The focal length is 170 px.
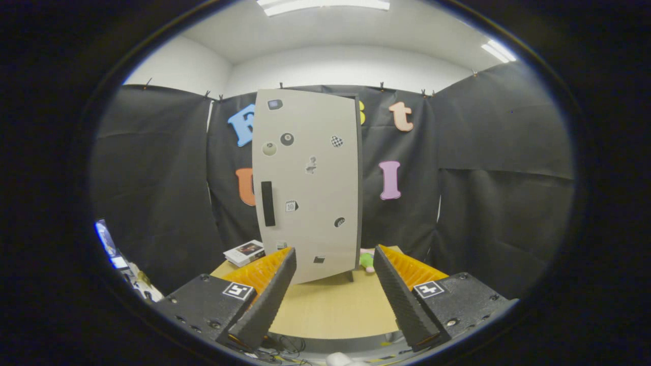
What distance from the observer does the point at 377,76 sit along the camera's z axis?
41.73 inches

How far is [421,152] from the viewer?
1.071 metres

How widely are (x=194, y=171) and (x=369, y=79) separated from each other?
5.267ft

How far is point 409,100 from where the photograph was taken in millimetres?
1003

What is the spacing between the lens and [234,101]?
98.5cm

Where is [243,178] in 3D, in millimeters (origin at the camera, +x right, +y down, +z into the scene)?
(-612, -90, 1070)

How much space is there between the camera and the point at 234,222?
1121 mm

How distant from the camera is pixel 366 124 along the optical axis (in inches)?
40.25

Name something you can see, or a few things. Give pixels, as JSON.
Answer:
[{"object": "shoe cabinet", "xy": [307, 185]}, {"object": "wooden table", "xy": [330, 309]}, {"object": "small box", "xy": [245, 251]}, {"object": "dark vertical handle", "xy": [267, 203]}]

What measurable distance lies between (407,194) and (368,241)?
0.481 metres

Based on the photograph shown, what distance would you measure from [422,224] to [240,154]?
149.6 cm

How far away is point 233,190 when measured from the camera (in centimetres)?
107.6

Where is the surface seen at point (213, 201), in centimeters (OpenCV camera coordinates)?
(-92.2, 10.8, 108.8)

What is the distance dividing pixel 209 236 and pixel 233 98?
4.182 ft

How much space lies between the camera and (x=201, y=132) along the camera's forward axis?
36.33 inches
